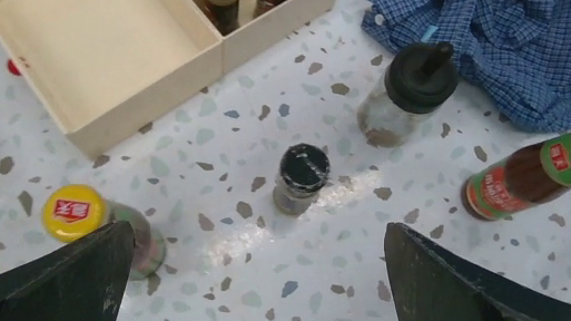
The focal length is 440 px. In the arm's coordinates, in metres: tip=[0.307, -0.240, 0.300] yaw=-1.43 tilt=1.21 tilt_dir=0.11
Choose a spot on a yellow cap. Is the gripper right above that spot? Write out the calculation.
Yellow cap: at (76, 210)
Where the gripper would land: (242, 293)
Offset right in the image ~ -0.096 m
Offset up in the image ~ 0.030 m
Image right, in the arm's axes = (cos(yaw), sin(yaw)) = (cos(-1.43), sin(-1.43)) = (0.140, -0.990)
Image up, in the arm's axes = (-sin(yaw), cos(yaw)) = (0.990, 0.140)
Move = offset right * image right + offset up * image up = -0.096 * (0.140, -0.990) + 0.030 * (0.990, 0.140) = (0.016, 0.099) m
New position = tip + move = (0.307, -0.240) + (0.016, 0.099) = (0.323, -0.141) m
Length of the move = sqrt(0.016**2 + 0.099**2) = 0.100 m
Lined up (within 0.02 m)? 0.100 >= 0.02, so no
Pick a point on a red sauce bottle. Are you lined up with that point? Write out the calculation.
Red sauce bottle: at (545, 168)
Where the gripper would land: (242, 293)
Offset right in the image ~ 0.241 m
Offset up in the image ~ 0.089 m
Image right, in the arm's axes = (cos(yaw), sin(yaw)) = (cos(-1.43), sin(-1.43)) = (0.140, -0.990)
Image up, in the arm's axes = (-sin(yaw), cos(yaw)) = (0.990, 0.140)
Move = offset right * image right + offset up * image up = 0.241 * (0.140, -0.990) + 0.089 * (0.990, 0.140) = (0.122, -0.226) m
New position = tip + move = (0.307, -0.240) + (0.122, -0.226) = (0.429, -0.466) m
Length of the move = sqrt(0.122**2 + (-0.226)**2) = 0.257 m
Lined up (within 0.02 m)? 0.257 >= 0.02, so no
